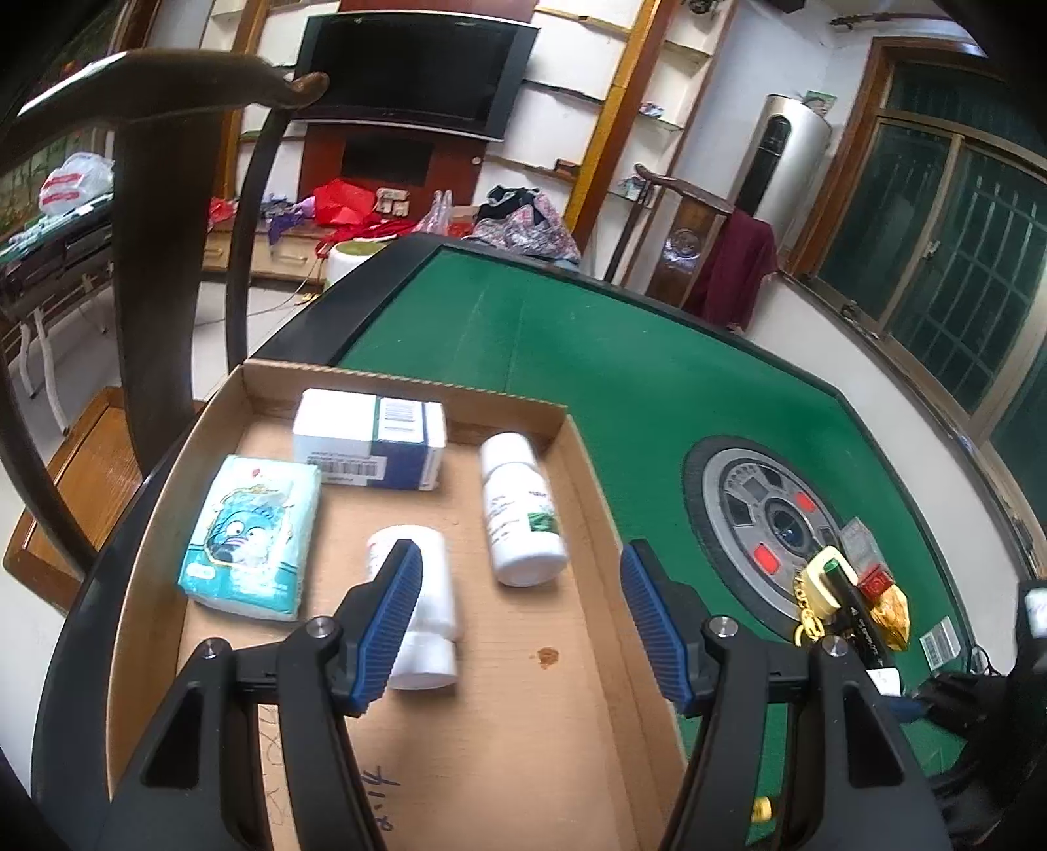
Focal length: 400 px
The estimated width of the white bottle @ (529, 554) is 3.2 centimetres.
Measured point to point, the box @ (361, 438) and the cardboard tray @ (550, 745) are 16.0 centimetres apart.
